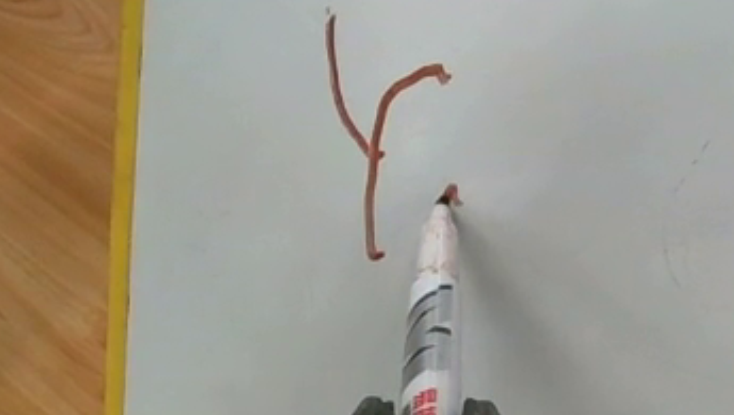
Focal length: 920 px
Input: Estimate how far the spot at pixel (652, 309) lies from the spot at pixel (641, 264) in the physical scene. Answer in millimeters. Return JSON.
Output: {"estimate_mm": 10}
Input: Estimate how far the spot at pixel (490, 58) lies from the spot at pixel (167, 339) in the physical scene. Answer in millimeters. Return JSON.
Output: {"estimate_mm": 116}
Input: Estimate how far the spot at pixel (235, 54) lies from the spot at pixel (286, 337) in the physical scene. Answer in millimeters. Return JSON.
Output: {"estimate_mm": 70}
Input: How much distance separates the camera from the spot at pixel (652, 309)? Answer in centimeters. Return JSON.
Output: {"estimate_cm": 19.0}
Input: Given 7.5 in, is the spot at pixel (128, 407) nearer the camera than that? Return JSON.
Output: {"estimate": false}
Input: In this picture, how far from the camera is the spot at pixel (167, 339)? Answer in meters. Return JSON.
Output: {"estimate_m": 0.246}
